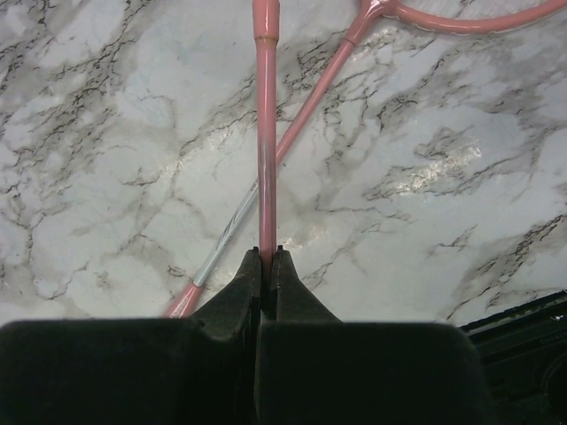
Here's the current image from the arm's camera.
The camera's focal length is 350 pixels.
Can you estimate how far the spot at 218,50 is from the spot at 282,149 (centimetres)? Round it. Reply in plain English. approx 7 cm
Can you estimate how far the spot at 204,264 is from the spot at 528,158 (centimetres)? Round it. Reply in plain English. approx 22 cm
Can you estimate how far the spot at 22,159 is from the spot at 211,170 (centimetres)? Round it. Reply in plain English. approx 14 cm
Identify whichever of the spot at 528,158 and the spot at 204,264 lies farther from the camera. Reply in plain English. The spot at 204,264 sits farther back.
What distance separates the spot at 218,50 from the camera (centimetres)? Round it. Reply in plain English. 21 cm from the camera.
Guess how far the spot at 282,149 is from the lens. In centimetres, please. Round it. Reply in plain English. I'd estimate 22 cm.
